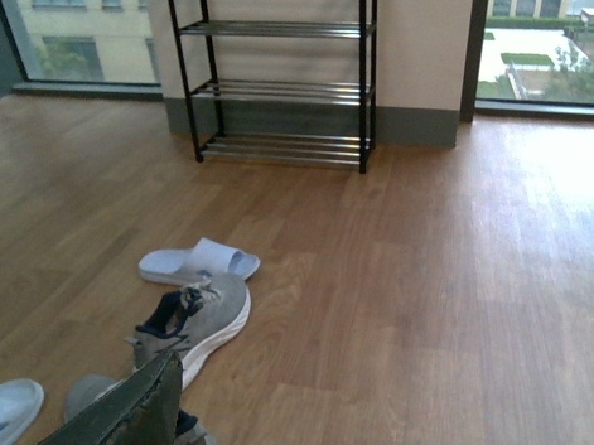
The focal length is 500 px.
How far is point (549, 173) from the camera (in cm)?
142.9
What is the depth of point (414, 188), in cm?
134.9
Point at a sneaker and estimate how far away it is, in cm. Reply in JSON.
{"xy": [211, 325], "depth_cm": 78.2}
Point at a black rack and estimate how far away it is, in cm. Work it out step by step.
Pixel: (339, 149)
Opposite edges: (179, 59), (376, 59)
Span in the image = 376 − 179 = 197 px
Physical span ≈ 59.3 cm
Depth = focal length × physical span / span in the image = 500 × 59.3 / 197 = 150.5 cm
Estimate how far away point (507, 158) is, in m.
1.529
